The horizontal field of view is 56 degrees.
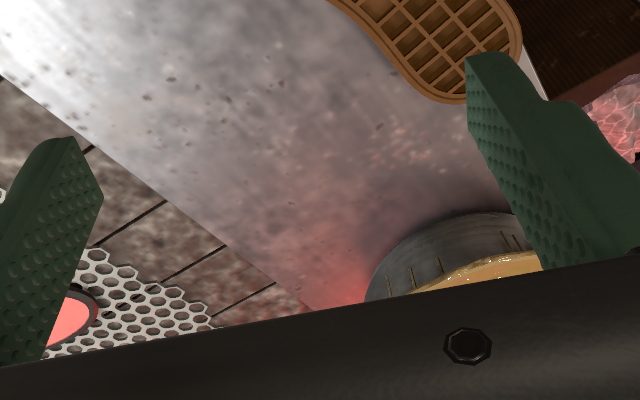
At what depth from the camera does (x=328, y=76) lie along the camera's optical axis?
0.359m

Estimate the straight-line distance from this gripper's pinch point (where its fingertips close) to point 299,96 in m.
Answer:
0.220

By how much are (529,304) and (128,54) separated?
12.19 inches

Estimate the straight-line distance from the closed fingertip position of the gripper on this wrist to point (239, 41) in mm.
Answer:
199

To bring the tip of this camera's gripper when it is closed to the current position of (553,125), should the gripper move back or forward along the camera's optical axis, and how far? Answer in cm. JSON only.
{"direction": "back", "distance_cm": 4.1}

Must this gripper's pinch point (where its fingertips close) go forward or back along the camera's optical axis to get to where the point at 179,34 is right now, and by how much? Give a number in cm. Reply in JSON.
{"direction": "forward", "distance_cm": 17.4}

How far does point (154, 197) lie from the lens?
0.422 m

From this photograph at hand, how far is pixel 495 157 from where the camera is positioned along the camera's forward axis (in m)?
0.130

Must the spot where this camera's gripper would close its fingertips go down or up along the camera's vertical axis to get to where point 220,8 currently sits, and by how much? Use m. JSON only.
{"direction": "up", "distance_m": 0.085}

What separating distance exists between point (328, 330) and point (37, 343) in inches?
3.01

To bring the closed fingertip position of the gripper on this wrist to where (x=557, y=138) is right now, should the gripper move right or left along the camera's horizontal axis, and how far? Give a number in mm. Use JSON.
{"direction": "right", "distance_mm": 54}

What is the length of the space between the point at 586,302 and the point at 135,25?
0.998ft

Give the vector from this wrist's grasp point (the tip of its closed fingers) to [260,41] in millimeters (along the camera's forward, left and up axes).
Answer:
(185, 22, 72)

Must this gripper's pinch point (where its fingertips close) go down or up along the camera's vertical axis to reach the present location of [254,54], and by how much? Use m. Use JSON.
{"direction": "up", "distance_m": 0.066}

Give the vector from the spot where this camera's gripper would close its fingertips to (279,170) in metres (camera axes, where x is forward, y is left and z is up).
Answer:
(0.255, 0.016, 0.002)

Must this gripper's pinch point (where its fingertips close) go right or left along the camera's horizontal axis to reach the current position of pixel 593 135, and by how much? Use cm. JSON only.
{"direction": "right", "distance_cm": 6.0}

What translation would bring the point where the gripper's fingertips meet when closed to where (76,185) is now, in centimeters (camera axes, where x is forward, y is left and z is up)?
(-0.7, 4.7, -1.4)

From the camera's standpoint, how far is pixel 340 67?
35.6 centimetres

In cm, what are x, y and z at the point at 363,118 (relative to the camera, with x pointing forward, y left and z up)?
(38.6, -2.8, 5.3)

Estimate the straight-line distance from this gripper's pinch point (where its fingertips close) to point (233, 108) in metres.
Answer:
0.221
